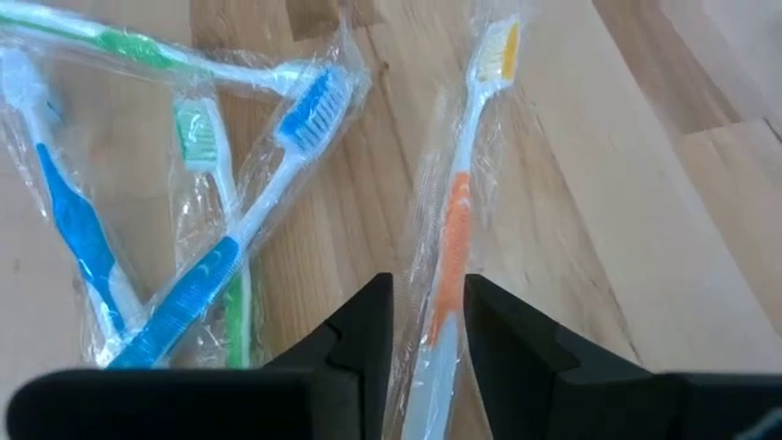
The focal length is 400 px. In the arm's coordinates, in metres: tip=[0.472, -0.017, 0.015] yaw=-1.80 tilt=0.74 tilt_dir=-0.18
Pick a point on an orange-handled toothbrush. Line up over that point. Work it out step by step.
Orange-handled toothbrush: at (455, 220)
Where the gripper would land: (426, 303)
Offset right in the picture ≈ 0.012 m
Offset up in the picture ≈ 0.028 m
Picture right, in the arm's axes = (cos(yaw), sin(yaw)) = (cos(-1.80), sin(-1.80)) = (-0.227, -0.974)
Picture up, in the arm's axes = (-sin(yaw), cos(yaw)) = (0.974, -0.227)
Move = offset right × picture right + offset up × picture up = 0.012 × (-0.227, -0.974) + 0.028 × (0.974, -0.227) = (0.025, -0.018) m
Target = tip + move = (0.472, -0.017) + (0.025, -0.018) = (0.497, -0.035) m
Distance to move = √(0.025² + (-0.018)²) = 0.031 m
Already lined up (within 0.02 m)? 0.031 ≥ 0.02, so no
